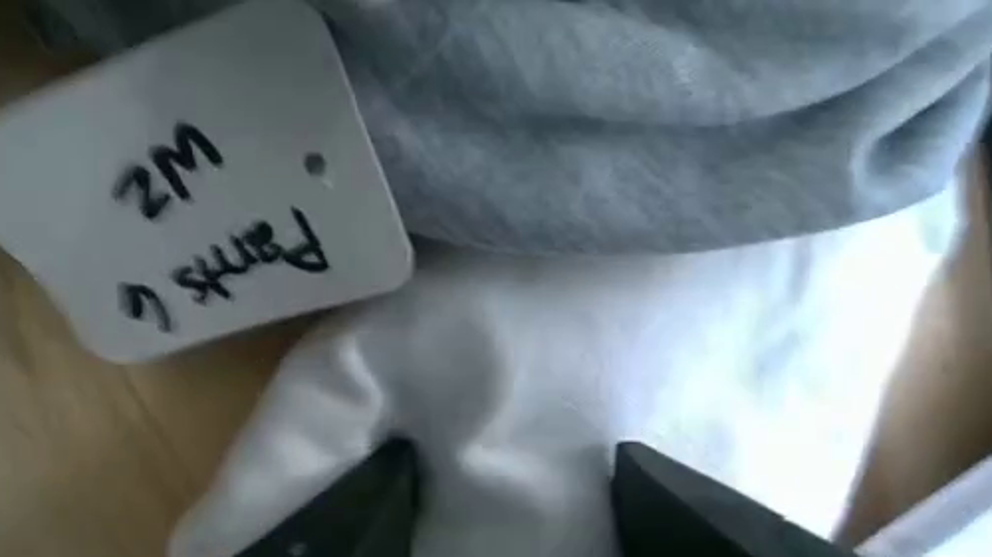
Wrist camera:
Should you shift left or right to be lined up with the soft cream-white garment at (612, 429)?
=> right
